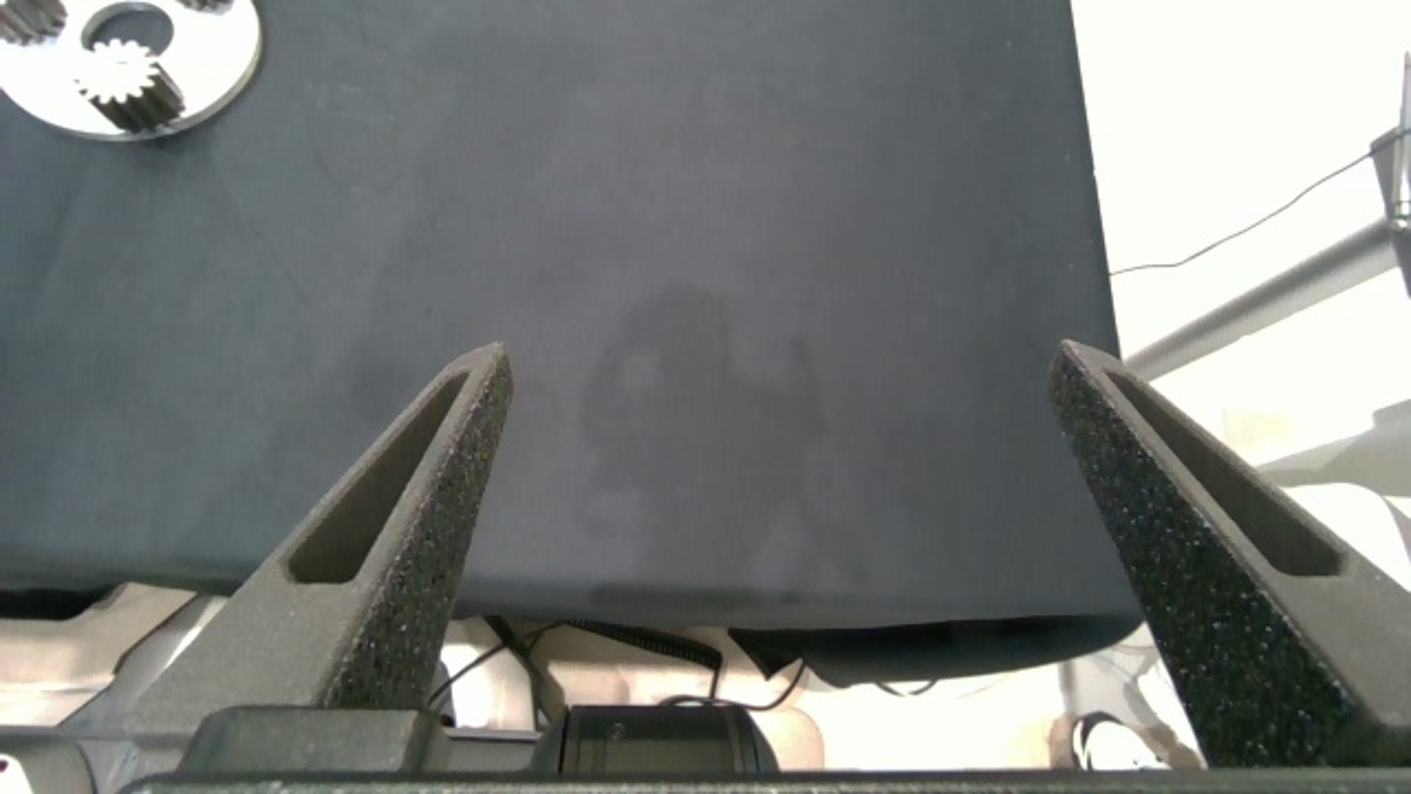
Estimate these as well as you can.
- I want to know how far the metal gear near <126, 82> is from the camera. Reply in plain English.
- The z-distance from the camera to the metal gear near <126, 82> is 373 millimetres.
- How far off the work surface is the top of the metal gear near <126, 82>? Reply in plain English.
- The top of the metal gear near <126, 82> is 35 millimetres above the work surface.
